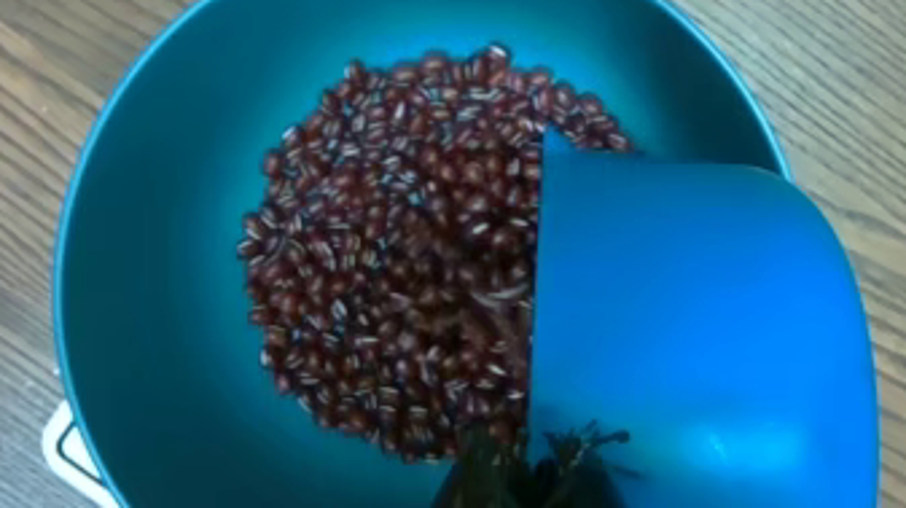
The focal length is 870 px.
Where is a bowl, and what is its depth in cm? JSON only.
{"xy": [264, 498], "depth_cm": 22.4}
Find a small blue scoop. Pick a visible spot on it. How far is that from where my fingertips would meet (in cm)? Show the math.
Where the fingertips would meet: at (549, 490), depth ≈ 9.5 cm
Small blue scoop: at (700, 310), depth ≈ 11.3 cm
Forward = object depth - fingertip depth = 11.3 - 9.5 = 1.8 cm
Right of the fingertips ≈ 1.9 cm
Down from the fingertips ≈ -1.7 cm
Total distance = sqrt(forward^2 + right^2 + down^2) = sqrt(1.8^2 + 1.9^2 + (-1.7)^2) = 3.1 cm
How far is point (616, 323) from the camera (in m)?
0.11
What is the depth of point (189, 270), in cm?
23.3
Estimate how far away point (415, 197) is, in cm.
24.6
